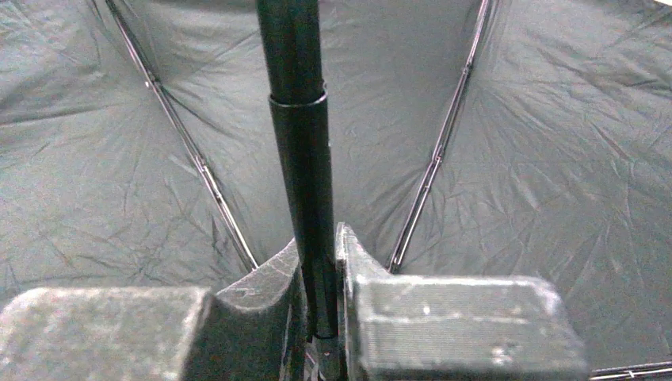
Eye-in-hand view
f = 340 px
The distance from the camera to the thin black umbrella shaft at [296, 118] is 58 millimetres.
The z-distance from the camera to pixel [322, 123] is 61 millimetres.
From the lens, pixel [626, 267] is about 257 millimetres away.
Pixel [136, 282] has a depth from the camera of 282 millimetres.
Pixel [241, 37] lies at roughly 403 millimetres from the camera.
